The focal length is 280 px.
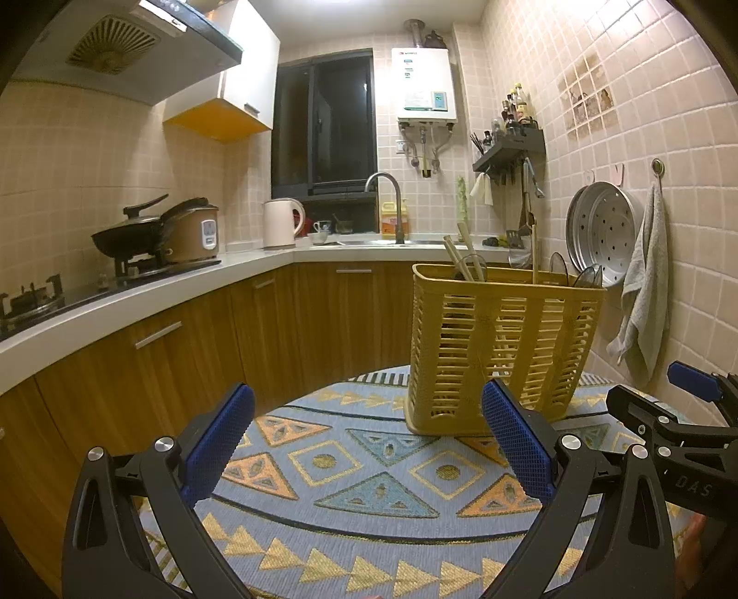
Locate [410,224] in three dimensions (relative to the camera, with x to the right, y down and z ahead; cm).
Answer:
(25.0, -47.8, 162.8)

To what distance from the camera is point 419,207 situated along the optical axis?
1.596 m

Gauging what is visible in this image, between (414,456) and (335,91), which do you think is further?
(335,91)

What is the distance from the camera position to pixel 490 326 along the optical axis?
21.0 centimetres

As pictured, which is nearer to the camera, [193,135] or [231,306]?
[231,306]

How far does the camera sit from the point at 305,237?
61.98 inches

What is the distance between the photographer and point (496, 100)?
3.875 feet

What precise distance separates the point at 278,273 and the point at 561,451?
1087 millimetres

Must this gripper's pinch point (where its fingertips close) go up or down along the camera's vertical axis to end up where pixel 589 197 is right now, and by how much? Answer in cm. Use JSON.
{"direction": "up", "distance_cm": 32.7}

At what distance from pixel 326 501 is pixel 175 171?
1473 millimetres

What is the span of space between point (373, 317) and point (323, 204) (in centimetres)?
91.5

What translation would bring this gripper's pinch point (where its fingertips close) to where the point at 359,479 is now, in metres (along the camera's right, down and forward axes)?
(-0.007, 0.104, 0.064)

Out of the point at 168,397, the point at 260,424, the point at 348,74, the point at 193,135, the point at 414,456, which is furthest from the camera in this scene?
the point at 348,74

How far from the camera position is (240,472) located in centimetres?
18.8

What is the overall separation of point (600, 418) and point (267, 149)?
6.486 feet

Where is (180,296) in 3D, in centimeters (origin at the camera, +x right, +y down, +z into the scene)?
(-41.9, -2.0, 53.3)

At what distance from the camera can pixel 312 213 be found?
173.5cm

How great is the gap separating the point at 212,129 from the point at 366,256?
3.593 feet

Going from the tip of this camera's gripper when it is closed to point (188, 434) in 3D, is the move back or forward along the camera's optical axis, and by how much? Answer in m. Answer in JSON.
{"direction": "back", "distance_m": 0.064}

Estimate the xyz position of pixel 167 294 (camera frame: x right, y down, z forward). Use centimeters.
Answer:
(-42.3, -2.3, 48.7)

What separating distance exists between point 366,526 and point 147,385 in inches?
20.52

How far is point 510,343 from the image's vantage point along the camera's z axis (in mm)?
214

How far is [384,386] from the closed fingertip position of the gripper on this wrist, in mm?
209

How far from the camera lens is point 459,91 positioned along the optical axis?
4.183 ft

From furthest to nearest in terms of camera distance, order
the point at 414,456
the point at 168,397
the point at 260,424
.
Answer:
the point at 168,397 → the point at 260,424 → the point at 414,456

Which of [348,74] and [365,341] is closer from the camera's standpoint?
[365,341]

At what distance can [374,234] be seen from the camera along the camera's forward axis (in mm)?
1667
